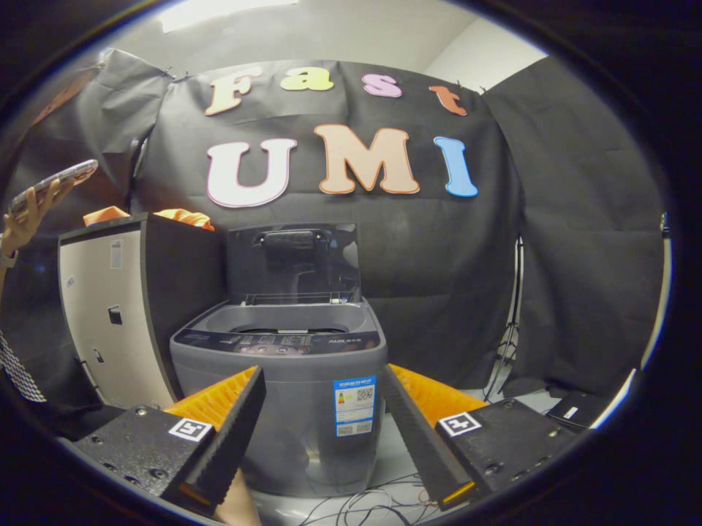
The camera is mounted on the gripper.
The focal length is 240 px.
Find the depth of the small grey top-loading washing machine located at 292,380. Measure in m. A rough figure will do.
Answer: 0.32 m
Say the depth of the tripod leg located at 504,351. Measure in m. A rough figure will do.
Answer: 1.04 m
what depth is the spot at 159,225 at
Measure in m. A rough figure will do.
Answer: 0.35 m
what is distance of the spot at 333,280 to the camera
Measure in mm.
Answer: 699 mm
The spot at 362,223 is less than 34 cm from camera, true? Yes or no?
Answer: no
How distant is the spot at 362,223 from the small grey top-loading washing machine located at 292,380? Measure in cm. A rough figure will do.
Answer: 54 cm
